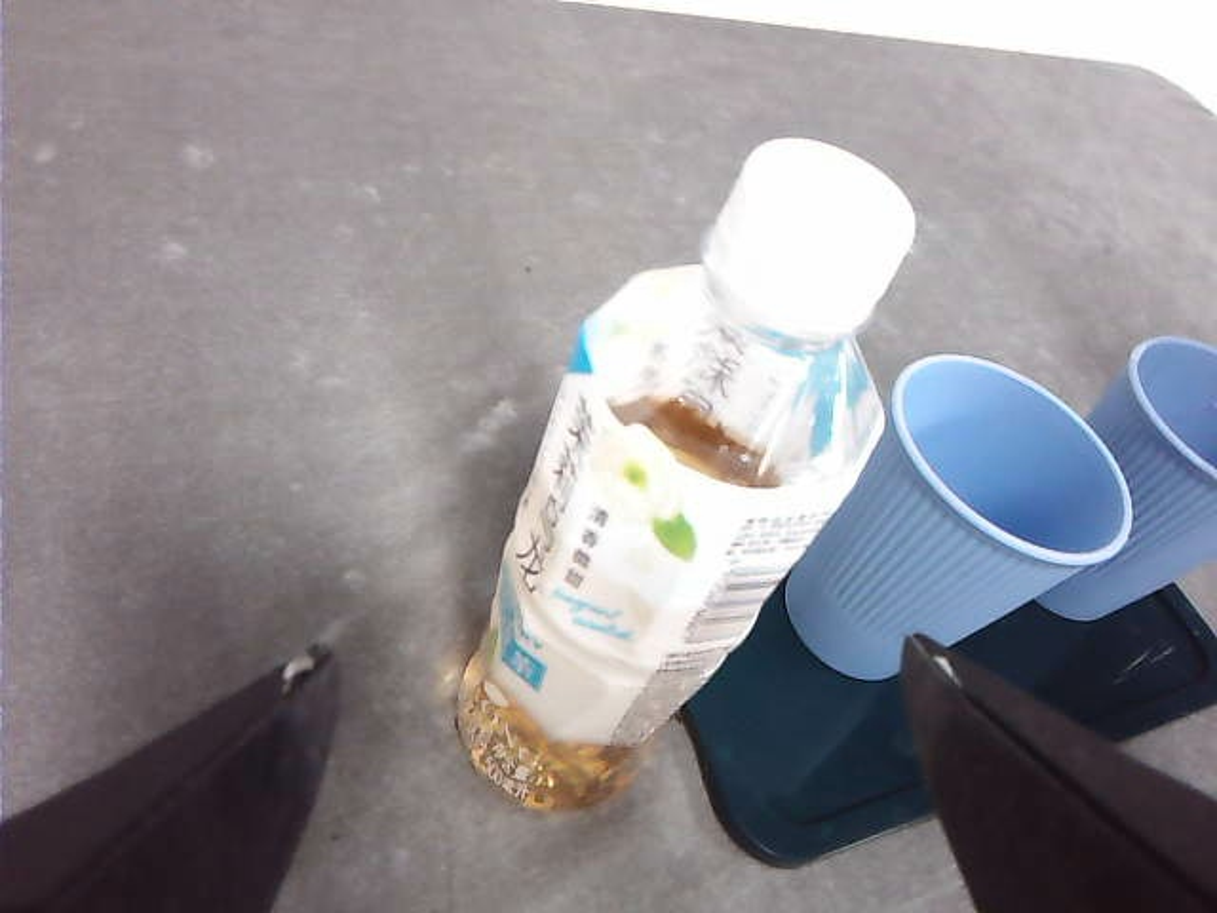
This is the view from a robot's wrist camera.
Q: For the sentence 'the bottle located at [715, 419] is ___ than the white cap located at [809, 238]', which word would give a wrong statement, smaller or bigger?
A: smaller
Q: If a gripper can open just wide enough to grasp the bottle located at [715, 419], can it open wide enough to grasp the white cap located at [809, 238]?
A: yes
